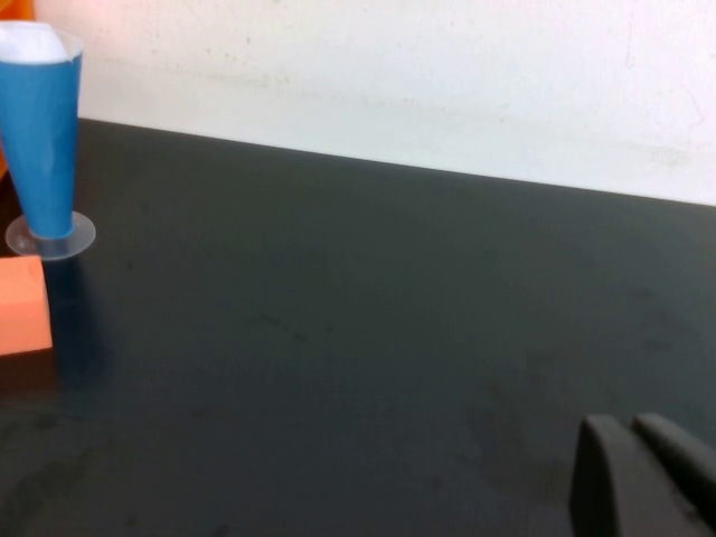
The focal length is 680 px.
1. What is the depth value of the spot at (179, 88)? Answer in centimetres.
55.5 centimetres.
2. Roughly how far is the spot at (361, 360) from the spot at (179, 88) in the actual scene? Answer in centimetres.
28.9 centimetres.
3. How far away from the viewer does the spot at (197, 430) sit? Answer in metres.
0.356 metres.
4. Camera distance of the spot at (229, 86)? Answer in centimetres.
55.5 centimetres.
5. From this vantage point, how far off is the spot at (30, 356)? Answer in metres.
0.373 metres.
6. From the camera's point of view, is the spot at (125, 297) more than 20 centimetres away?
Yes.
